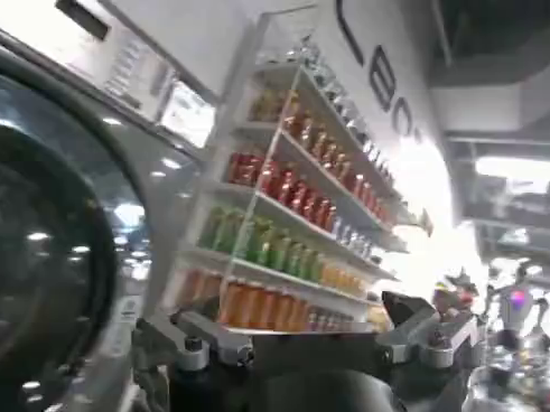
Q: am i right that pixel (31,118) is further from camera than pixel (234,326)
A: No
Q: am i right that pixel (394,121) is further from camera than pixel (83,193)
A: Yes
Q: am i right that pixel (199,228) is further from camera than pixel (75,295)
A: Yes
